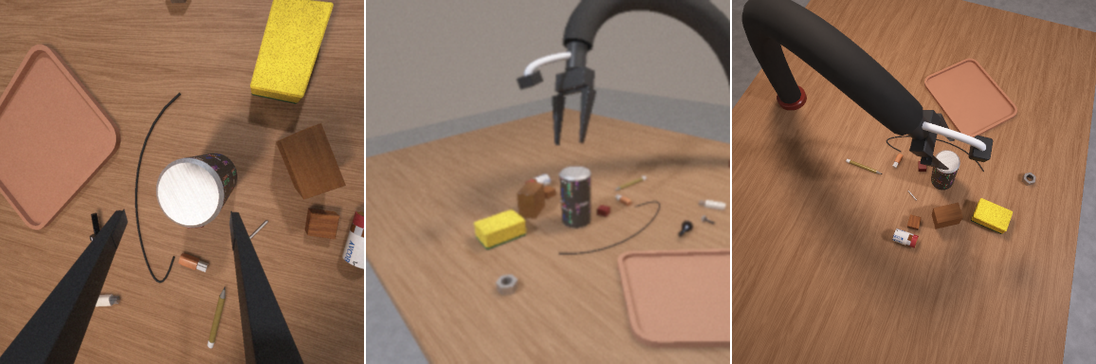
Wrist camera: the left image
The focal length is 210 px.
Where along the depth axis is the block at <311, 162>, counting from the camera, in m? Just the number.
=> 0.203
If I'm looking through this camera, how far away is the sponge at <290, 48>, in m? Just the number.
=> 0.212
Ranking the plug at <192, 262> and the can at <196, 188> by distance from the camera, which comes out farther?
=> plug
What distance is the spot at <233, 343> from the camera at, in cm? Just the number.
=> 34.1
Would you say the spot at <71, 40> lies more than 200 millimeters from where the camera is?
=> yes
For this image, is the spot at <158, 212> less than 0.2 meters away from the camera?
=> no
